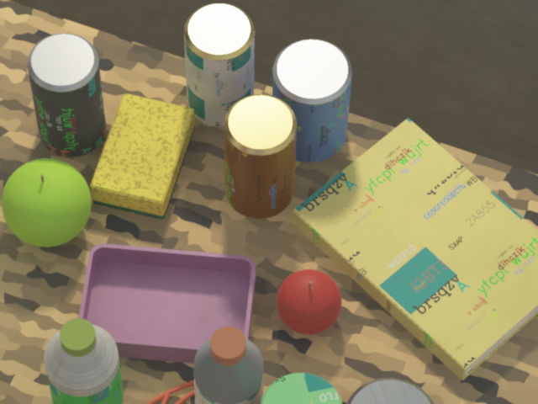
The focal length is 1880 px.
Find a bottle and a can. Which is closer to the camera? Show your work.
Bottle: pixel (228, 369), depth ≈ 158.0 cm
Can: pixel (218, 61), depth ≈ 175.0 cm
Comparison: 158.0 < 175.0
Answer: bottle
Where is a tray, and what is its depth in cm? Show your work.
Position in the image: (166, 299)
Opposite edges: (81, 297), (251, 312)
Apparent size = √((251 - 81)² + (312 - 297)²) = 171 px
True size ≈ 15.6 cm
Distance from the camera = focal length · true size / apparent size = 1880 · 15.6 / 171 = 171.5 cm
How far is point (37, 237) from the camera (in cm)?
173.5
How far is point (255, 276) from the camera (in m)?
1.743
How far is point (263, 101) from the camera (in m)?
1.722
